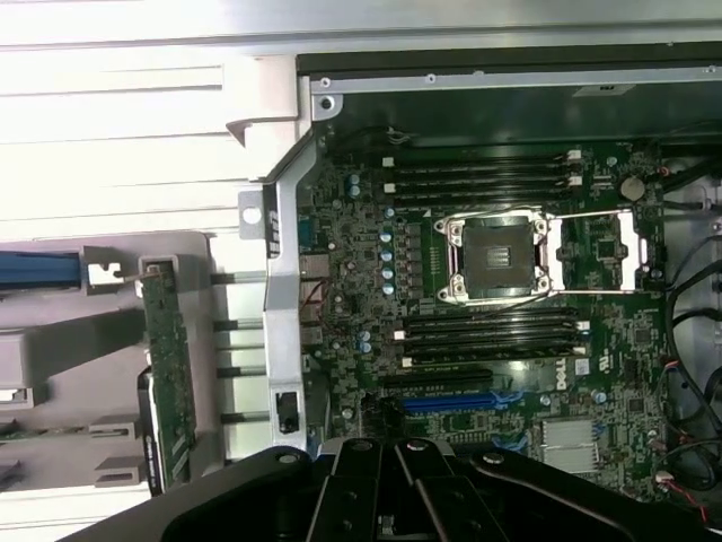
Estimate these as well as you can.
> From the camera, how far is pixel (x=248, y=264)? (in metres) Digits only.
0.375
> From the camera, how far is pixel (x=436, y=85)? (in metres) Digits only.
0.210
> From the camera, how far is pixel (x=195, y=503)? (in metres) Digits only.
0.082
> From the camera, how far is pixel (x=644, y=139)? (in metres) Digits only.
0.361
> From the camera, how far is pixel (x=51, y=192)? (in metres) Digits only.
0.370
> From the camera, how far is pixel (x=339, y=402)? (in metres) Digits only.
0.364
